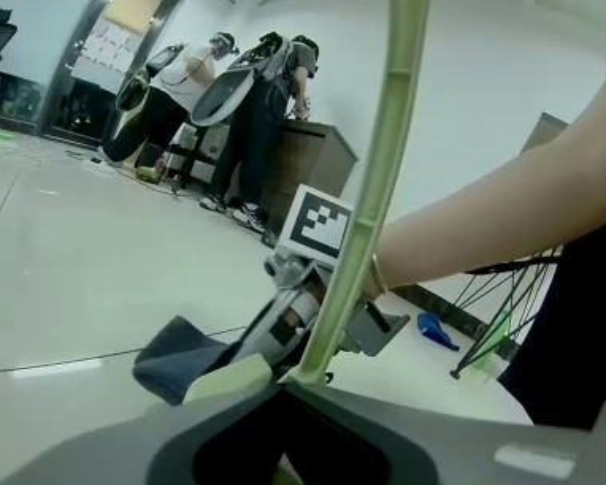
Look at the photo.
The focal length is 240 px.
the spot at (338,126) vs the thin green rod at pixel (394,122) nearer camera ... the thin green rod at pixel (394,122)
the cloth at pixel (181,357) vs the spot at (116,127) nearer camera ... the cloth at pixel (181,357)
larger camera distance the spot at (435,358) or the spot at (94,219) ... the spot at (435,358)
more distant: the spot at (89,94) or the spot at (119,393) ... the spot at (89,94)
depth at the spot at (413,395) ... 37.9cm
